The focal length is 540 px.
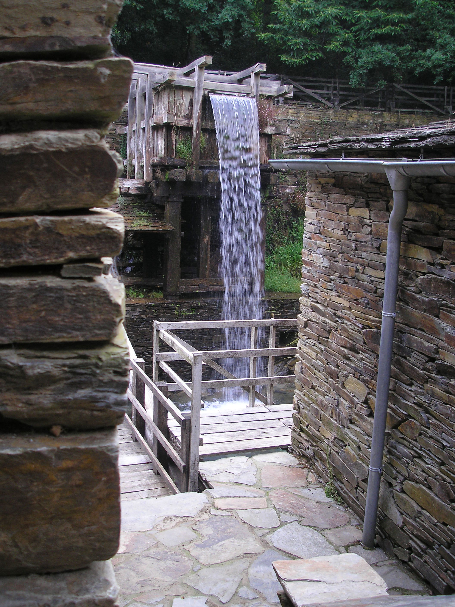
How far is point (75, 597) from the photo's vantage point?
1.20 metres

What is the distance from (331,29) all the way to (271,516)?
18909mm

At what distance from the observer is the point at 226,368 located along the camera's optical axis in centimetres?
1270

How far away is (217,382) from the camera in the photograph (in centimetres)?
592

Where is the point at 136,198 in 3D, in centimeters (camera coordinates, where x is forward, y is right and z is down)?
(1227, -207, -236)

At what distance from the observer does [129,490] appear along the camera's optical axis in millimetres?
4949

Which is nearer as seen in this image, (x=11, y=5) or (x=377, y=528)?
(x=11, y=5)

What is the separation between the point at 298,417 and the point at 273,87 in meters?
8.73

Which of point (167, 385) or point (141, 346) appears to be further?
point (141, 346)

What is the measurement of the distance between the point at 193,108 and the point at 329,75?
11367 mm

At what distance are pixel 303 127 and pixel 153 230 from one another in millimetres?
8725

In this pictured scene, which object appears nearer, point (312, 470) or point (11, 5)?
point (11, 5)

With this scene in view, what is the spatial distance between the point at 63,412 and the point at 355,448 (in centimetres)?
358

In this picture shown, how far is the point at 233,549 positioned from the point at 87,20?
11.1ft

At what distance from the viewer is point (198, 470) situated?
4.78 meters

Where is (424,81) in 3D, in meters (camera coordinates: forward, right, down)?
(20.89, 7.59, -8.52)

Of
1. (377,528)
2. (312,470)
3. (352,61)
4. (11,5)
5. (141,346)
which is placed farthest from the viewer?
(352,61)

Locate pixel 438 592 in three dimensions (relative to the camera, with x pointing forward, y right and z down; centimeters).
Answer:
(334, 130, 177)

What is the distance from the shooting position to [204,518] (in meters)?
4.05

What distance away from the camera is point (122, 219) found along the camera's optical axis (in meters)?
1.20

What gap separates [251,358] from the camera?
22.3 ft

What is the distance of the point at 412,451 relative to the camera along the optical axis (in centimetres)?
366

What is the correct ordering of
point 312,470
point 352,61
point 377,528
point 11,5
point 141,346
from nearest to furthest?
point 11,5
point 377,528
point 312,470
point 141,346
point 352,61
